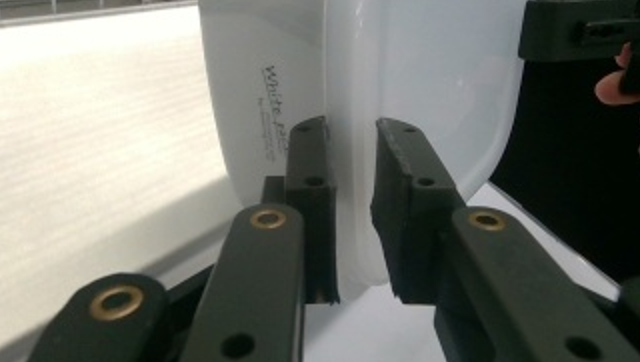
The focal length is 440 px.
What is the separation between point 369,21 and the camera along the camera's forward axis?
112 mm

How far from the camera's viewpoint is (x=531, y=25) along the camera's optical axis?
181mm

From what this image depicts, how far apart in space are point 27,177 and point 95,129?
84mm

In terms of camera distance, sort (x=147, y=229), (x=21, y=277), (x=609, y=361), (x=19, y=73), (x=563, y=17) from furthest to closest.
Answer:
(x=19, y=73), (x=147, y=229), (x=21, y=277), (x=563, y=17), (x=609, y=361)

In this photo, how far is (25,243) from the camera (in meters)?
0.341

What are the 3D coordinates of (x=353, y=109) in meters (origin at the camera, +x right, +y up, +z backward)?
(0.009, 0.020, -0.119)

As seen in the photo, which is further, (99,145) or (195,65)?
(195,65)

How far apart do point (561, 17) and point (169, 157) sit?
1.245 ft

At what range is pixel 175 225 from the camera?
39.5 centimetres

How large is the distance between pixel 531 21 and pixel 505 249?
0.495 ft

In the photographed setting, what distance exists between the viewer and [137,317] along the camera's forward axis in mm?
57

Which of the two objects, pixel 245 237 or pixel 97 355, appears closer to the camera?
pixel 97 355

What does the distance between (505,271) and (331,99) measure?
0.073 metres

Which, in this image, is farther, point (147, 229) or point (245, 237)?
point (147, 229)

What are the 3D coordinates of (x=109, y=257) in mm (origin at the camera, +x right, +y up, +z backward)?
(-171, -61, -355)

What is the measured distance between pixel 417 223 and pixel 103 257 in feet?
1.110

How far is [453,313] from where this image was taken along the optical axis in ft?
0.255

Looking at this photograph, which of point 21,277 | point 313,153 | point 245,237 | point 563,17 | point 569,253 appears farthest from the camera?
point 569,253

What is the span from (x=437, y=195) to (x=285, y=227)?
0.029 metres

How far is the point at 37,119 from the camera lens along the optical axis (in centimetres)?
42.7

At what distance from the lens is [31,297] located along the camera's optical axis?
31.5 centimetres

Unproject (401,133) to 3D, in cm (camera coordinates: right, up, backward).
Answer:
(1.9, 1.2, -10.4)

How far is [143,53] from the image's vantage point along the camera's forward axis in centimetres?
55.0
